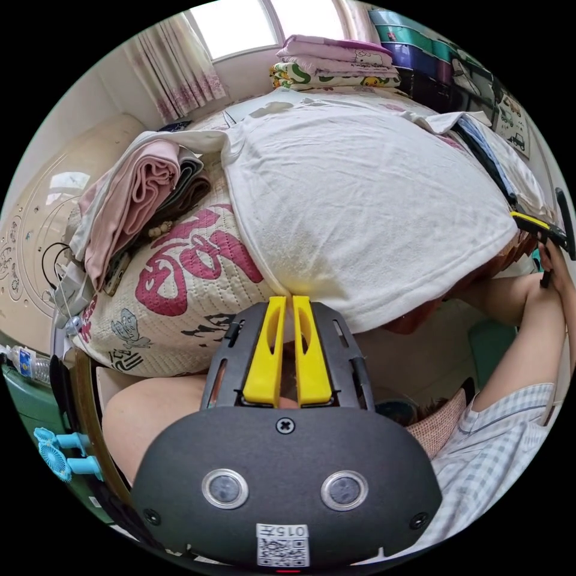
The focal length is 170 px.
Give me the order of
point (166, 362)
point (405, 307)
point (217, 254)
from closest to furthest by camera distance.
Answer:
point (405, 307) → point (217, 254) → point (166, 362)

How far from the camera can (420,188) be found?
202mm

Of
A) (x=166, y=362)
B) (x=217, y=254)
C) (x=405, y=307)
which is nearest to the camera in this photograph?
(x=405, y=307)

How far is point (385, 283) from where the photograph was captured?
16.4 centimetres

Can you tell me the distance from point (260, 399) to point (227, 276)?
0.192 metres

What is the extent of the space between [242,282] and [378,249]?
7.00 inches

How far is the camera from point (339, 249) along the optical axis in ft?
0.621

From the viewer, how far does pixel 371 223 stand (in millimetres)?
194

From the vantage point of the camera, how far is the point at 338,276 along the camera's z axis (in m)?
0.179

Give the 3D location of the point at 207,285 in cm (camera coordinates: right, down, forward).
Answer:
(-11.2, -1.0, 21.8)

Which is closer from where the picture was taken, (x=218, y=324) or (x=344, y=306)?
(x=344, y=306)

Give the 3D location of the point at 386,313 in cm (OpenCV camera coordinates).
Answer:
(9.8, 2.0, 15.3)

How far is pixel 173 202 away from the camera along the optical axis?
0.303m

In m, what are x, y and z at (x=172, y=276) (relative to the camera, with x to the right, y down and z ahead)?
(-0.182, -0.025, 0.227)

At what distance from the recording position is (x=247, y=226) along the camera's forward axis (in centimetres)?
22.3

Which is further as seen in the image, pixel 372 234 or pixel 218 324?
pixel 218 324

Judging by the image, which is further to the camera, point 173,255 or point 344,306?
point 173,255

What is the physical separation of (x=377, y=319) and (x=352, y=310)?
0.088 ft

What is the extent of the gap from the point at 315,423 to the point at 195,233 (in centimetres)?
31.3

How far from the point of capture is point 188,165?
274mm

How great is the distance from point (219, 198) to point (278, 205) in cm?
17.2

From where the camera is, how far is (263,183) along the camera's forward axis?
263mm
